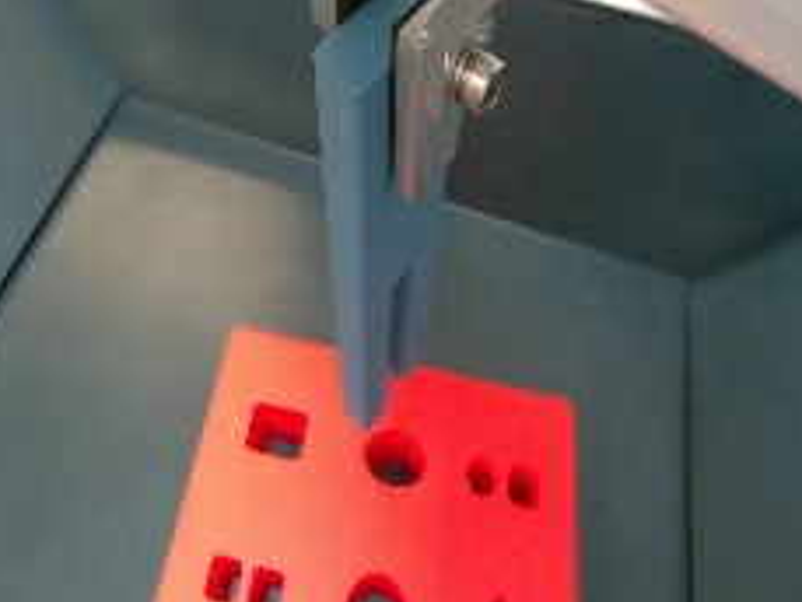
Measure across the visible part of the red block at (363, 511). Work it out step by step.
Actual size ≈ 23.0 cm
Edge pixels: (183, 511), (572, 511)
Apparent size = 572 - 183 = 389 px
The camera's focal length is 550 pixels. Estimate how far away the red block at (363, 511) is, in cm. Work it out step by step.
Depth = focal length × actual size / apparent size = 550 × 23.0 / 389 = 32.5 cm
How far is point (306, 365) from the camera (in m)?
0.36
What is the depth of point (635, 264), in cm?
45.2
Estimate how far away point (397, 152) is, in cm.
13.6
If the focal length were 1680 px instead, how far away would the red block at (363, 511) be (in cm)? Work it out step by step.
Depth = focal length × actual size / apparent size = 1680 × 23.0 / 389 = 99.3 cm
